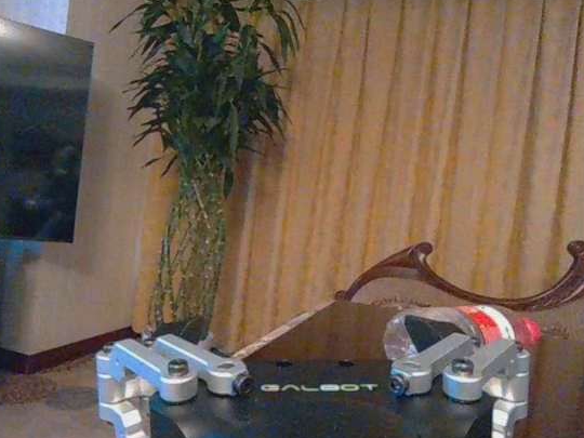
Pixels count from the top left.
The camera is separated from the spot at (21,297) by 7.0 feet.
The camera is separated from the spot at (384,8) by 7.8 feet.
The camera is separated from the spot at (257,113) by 6.8 feet.
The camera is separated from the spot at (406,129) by 7.6 feet.
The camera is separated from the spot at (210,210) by 6.4 feet.
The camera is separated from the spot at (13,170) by 5.9 feet.
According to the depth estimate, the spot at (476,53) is 7.2 feet from the camera.
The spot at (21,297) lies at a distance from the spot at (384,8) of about 8.1 feet.
